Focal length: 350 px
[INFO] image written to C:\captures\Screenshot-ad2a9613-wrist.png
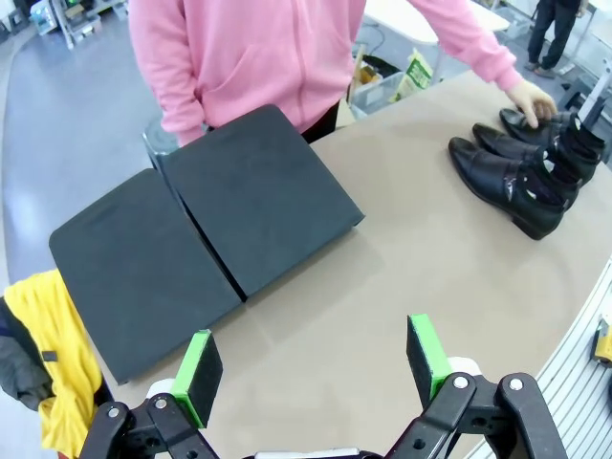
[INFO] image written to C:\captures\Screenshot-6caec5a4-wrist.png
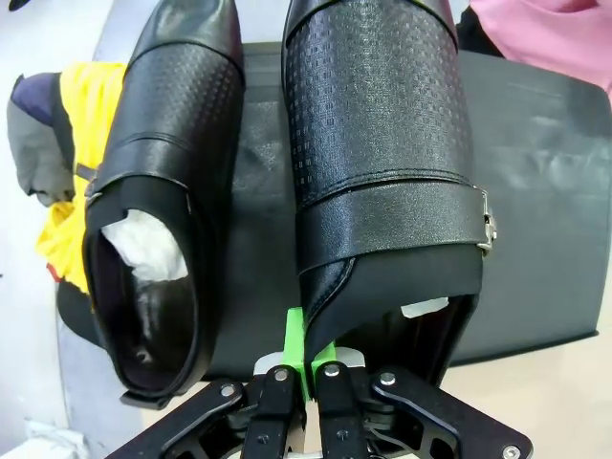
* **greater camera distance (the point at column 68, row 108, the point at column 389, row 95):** point at column 68, row 108
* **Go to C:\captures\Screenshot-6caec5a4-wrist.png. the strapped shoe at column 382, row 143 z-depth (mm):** 111
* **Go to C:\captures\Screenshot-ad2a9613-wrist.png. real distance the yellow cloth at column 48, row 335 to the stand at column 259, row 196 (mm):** 664
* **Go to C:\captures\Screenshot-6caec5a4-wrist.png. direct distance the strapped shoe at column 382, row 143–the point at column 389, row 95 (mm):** 20
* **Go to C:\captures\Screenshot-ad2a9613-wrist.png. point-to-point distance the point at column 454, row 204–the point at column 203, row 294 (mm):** 468
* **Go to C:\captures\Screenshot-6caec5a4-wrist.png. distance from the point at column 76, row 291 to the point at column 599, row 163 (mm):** 1036
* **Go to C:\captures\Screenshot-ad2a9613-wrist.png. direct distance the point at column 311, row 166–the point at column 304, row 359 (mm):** 292
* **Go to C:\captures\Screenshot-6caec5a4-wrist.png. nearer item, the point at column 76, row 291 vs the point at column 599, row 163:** point at column 599, row 163
